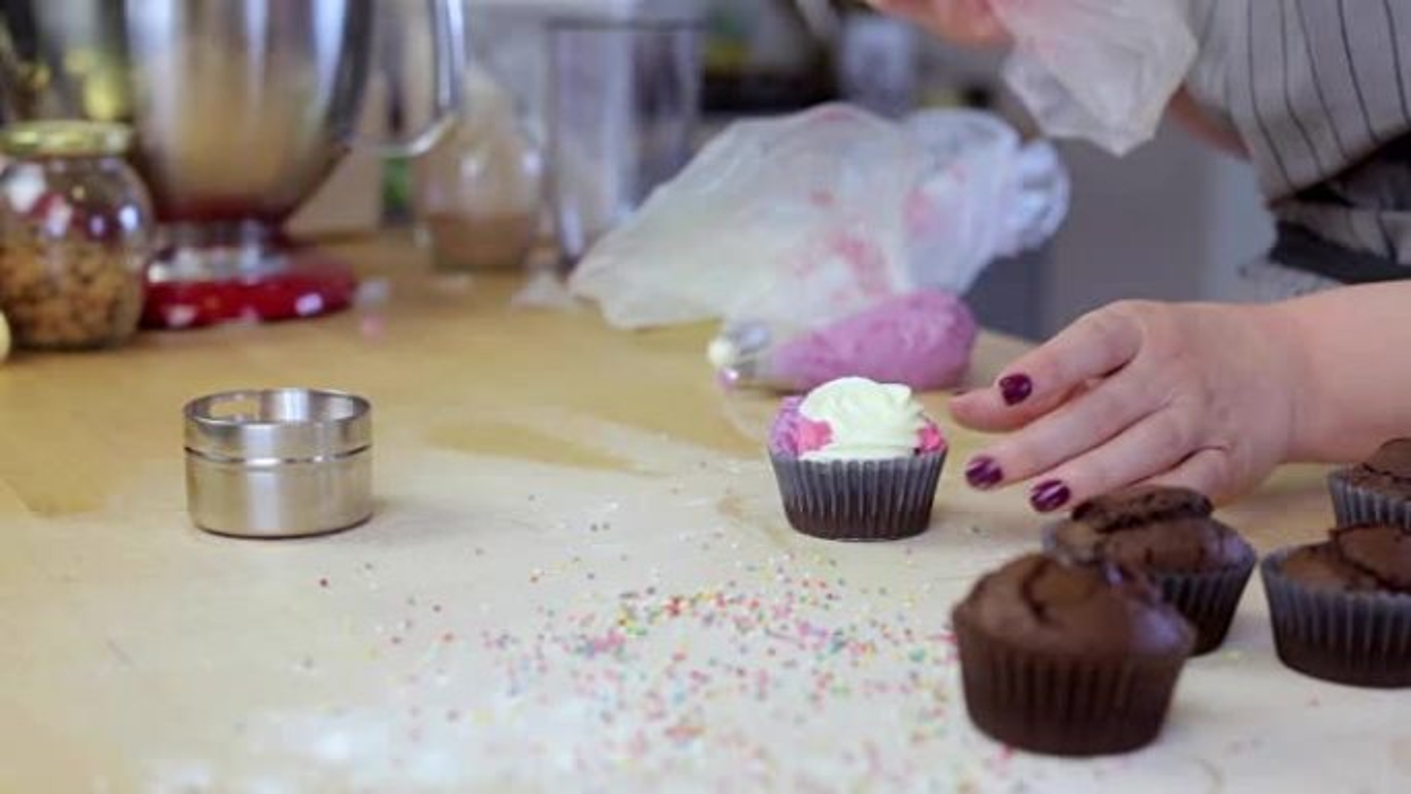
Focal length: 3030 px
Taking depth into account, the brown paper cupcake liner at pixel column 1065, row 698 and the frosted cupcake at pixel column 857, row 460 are 22.9 centimetres apart.
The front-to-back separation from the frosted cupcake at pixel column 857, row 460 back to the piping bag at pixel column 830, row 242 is 44.4 centimetres.
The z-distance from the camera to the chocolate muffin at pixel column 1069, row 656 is 94.4 centimetres.
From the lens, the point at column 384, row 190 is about 203.5 centimetres away.
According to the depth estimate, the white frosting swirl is 116.9 centimetres from the camera.
